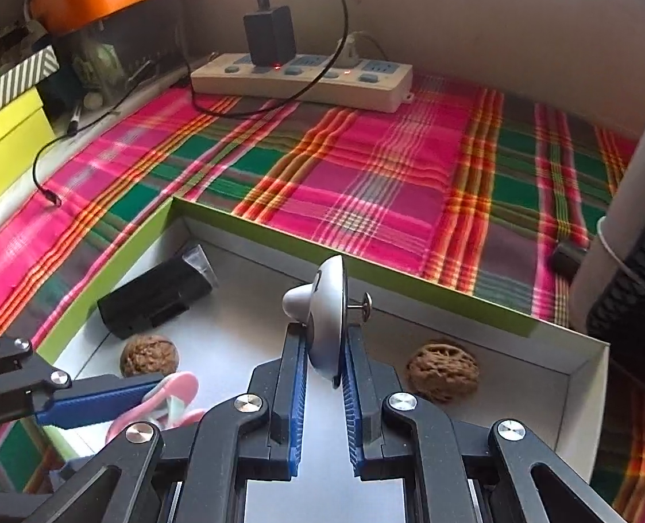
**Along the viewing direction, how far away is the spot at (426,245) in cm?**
20.2 cm

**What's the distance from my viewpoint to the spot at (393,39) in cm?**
35.4 cm

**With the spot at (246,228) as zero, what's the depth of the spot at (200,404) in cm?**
-2.7 cm

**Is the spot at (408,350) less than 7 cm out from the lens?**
No

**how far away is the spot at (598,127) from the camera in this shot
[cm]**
28.4 cm

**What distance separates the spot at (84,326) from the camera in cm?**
15.9 cm

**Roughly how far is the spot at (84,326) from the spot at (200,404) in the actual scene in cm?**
7.8 cm

